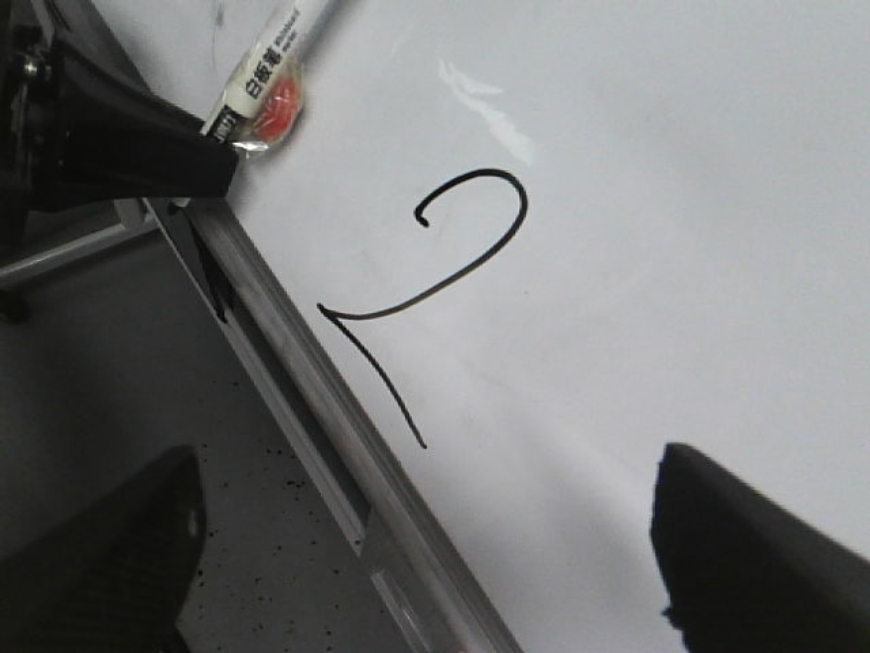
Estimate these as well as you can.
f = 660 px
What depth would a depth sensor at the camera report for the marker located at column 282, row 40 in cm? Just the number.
27.4
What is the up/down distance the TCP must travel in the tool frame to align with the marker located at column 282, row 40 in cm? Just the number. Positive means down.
-7.9
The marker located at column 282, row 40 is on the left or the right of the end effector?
left
